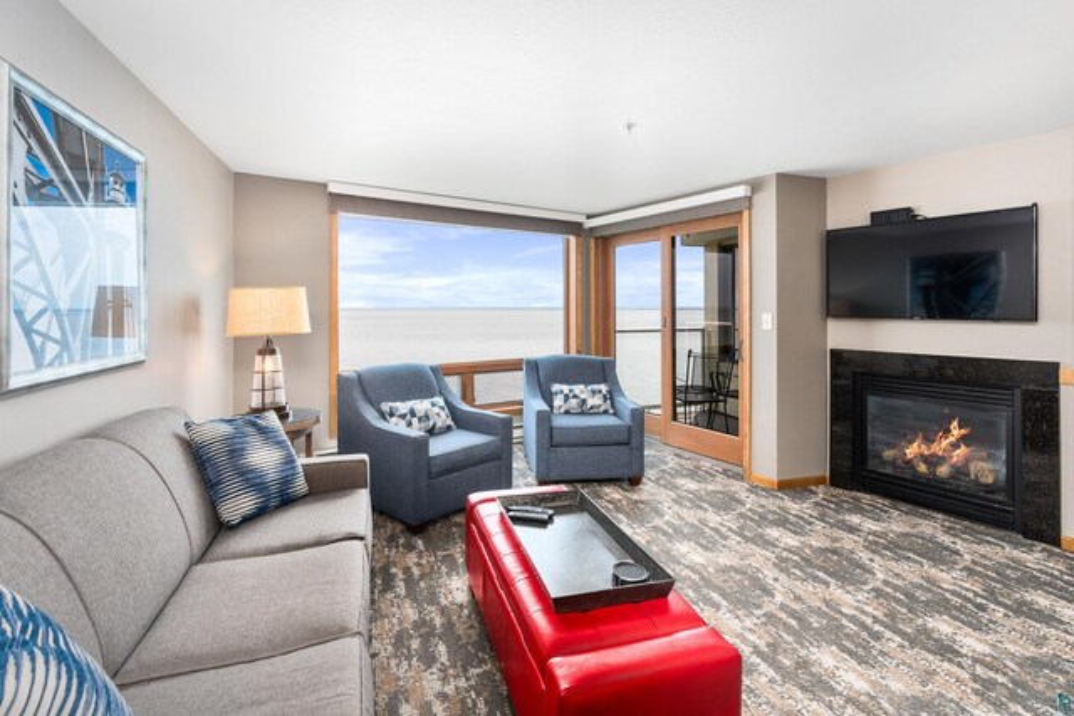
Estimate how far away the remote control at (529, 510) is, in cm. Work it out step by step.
Edge pixels: (506, 508), (554, 510)
Physical size across the line of sight ≈ 20.3 cm
Size in pixels = √((554 - 506)² + (510 - 508)²) = 48 px
Focal length ≈ 520 px
Distance from the camera = focal length × physical size / size in pixels = 520 × 20.3 / 48 = 219.9 cm
